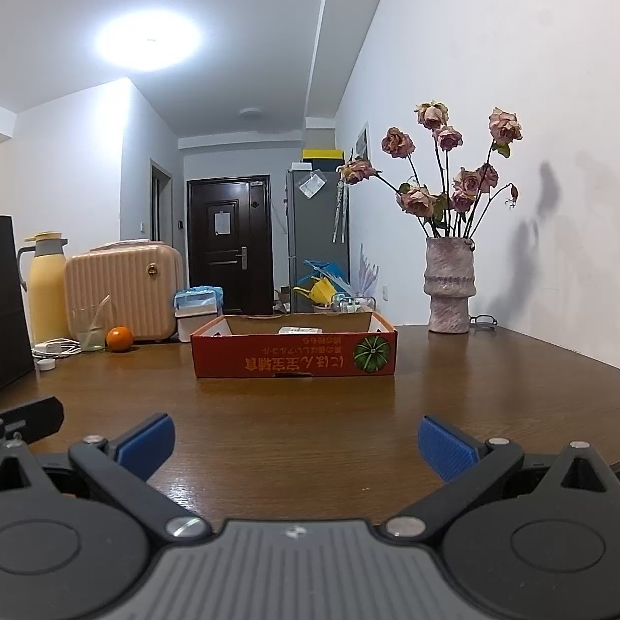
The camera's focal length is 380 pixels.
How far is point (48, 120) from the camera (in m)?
2.57
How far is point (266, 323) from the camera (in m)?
0.80
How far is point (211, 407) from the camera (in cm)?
47.6
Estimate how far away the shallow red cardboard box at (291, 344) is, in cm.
60.2
